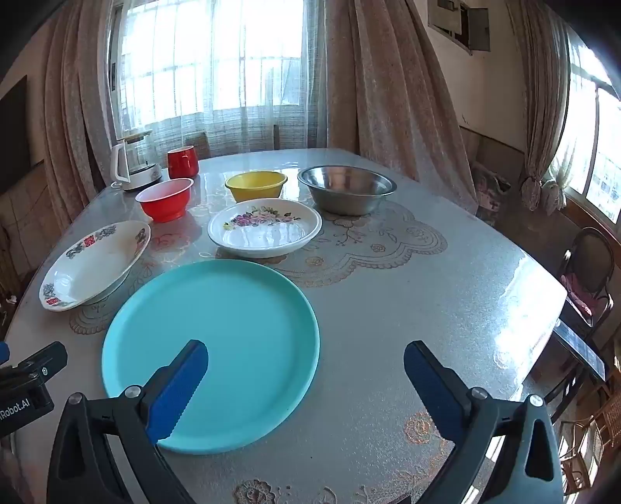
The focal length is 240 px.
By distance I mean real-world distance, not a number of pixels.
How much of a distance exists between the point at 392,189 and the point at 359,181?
0.084m

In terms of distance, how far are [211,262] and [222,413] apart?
6.66 inches

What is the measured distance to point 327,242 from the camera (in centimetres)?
32.2

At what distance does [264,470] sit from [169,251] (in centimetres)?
29.4

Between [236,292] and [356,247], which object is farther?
[356,247]

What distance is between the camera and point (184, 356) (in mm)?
85

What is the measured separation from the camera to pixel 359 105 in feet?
2.913

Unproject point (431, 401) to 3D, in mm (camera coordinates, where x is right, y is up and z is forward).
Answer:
(48, -50, 71)

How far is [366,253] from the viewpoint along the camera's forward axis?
1.002 feet

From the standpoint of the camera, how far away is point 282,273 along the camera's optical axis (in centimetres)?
26.9

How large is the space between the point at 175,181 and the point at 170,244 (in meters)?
0.179

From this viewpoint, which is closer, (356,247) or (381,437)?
(381,437)

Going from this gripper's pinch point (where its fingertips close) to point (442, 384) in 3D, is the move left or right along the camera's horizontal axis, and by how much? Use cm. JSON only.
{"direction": "right", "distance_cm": 4.7}

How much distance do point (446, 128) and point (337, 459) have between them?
153.7 cm

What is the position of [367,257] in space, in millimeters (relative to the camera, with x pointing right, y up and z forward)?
(80, 17, 298)

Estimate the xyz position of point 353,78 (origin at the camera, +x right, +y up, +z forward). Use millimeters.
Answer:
(223, 885, 812)

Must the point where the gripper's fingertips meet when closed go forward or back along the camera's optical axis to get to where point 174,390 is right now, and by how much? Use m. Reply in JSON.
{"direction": "back", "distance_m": 0.059}

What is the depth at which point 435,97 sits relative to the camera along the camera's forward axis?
905 mm

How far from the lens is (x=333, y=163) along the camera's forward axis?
69.0cm

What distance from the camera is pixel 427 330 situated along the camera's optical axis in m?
0.207

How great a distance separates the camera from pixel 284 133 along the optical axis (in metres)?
1.051

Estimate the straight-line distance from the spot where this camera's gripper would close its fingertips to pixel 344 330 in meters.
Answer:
0.089

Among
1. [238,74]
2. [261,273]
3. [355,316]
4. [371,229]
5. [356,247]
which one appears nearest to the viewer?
[355,316]

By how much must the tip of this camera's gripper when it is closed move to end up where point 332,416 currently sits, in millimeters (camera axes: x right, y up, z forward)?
(18, -68, 18)

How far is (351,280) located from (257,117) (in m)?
1.051

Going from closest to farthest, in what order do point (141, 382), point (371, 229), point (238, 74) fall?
point (141, 382) < point (371, 229) < point (238, 74)

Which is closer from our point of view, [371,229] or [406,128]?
[371,229]
